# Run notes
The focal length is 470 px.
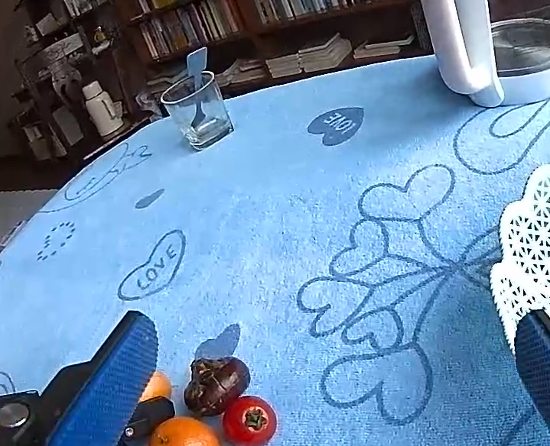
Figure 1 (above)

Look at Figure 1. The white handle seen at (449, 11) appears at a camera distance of 0.322 m.
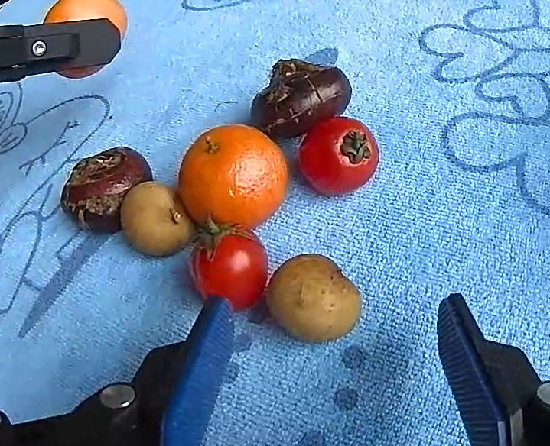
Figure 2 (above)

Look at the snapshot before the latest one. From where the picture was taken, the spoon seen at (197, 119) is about 0.559 m away.
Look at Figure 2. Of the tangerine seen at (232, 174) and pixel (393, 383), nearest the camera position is pixel (393, 383).
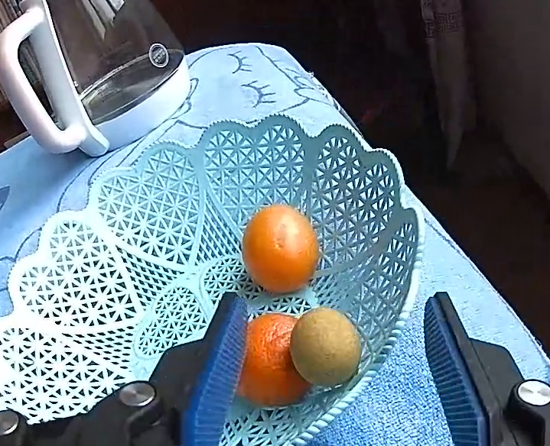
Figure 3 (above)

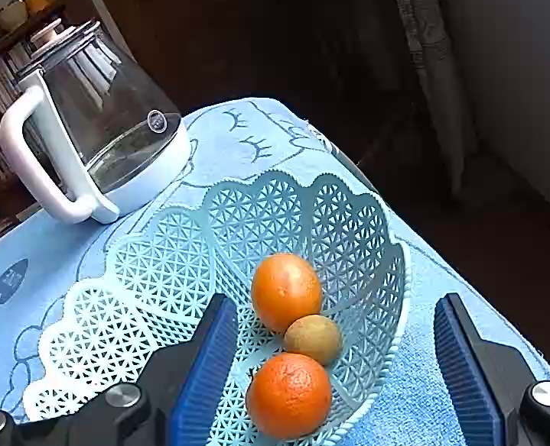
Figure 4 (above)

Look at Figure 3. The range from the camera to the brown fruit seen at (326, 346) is 0.151 m.
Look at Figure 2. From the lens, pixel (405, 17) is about 0.235 m away.
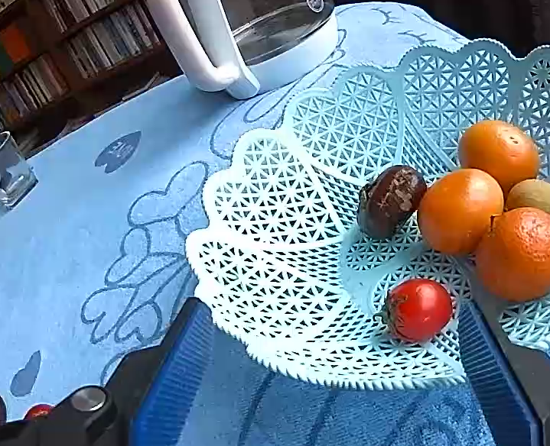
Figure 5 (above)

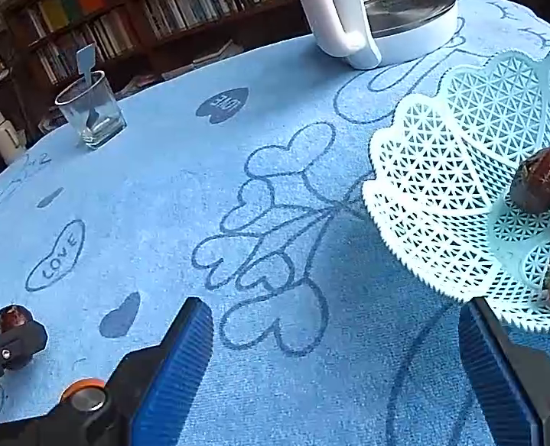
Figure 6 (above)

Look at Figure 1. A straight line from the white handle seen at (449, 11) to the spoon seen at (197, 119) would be 0.332 m long.
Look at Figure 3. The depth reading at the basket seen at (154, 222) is 0.286 m.
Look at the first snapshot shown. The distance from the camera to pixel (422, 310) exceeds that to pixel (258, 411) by 0.034 m.
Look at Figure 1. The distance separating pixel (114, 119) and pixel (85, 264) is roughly 1.798 m.
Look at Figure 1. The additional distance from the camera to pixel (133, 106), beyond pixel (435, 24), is 2.152 m.
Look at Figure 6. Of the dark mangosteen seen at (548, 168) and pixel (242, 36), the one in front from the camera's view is the dark mangosteen seen at (548, 168).
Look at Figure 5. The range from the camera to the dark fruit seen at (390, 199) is 0.214 m.
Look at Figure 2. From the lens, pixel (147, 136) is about 0.222 m away.
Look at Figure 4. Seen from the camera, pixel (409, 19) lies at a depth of 1.011 m.
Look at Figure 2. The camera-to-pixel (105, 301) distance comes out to 0.166 m.
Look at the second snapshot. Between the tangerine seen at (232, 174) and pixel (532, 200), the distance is 0.107 m.
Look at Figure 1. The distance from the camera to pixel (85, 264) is 0.450 m.
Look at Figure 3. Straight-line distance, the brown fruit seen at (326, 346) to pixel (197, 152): 0.169 m.
